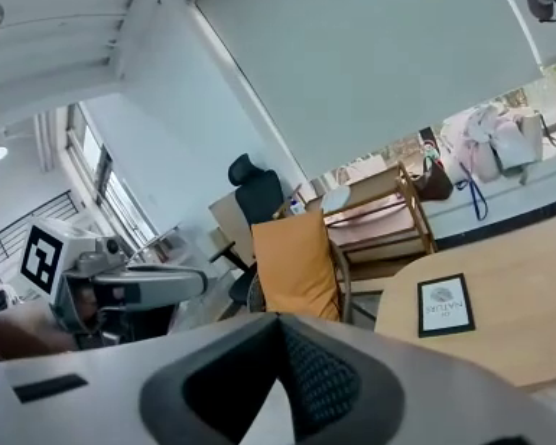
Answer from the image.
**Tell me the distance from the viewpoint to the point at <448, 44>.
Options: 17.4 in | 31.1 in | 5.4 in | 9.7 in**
31.1 in

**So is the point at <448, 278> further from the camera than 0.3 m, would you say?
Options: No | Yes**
Yes

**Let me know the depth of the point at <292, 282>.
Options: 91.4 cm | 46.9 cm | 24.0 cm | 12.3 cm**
91.4 cm

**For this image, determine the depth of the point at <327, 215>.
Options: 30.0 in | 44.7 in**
44.7 in

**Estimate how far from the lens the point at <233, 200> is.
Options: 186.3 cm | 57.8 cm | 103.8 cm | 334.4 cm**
186.3 cm

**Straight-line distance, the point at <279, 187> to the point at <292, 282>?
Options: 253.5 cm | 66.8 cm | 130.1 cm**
66.8 cm

